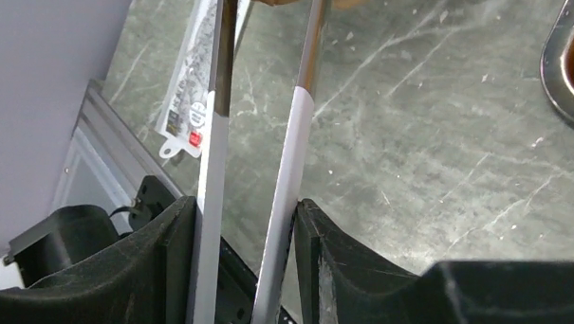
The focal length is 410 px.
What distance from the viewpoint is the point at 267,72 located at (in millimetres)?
356

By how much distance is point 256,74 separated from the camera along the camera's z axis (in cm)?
36.4

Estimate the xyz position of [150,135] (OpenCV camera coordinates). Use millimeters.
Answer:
(-156, -31, 459)

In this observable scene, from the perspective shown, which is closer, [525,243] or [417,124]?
[525,243]

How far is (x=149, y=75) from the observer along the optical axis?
466mm

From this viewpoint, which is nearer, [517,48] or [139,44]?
[517,48]

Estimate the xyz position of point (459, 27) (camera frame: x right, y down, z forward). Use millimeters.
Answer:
(107, -84, 260)

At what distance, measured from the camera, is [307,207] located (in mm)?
135

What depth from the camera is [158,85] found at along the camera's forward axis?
45.3cm

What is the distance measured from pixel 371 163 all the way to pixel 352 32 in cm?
9.8

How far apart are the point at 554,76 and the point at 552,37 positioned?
2.2 centimetres

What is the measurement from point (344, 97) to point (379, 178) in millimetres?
66

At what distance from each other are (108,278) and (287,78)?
284 millimetres

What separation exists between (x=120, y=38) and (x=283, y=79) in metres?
0.279

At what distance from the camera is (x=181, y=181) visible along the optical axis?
0.425m

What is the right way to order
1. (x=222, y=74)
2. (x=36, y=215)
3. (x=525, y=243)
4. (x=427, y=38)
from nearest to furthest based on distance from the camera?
(x=222, y=74) < (x=525, y=243) < (x=427, y=38) < (x=36, y=215)

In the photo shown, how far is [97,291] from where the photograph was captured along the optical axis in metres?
0.066

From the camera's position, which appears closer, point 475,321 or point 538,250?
point 475,321

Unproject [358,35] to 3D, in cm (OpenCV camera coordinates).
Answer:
(5.1, -9.3, 30.3)

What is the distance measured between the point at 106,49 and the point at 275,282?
502 mm

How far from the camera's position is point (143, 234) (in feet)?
0.346

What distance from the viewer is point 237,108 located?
377 mm

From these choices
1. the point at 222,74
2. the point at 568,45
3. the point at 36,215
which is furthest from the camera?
the point at 36,215
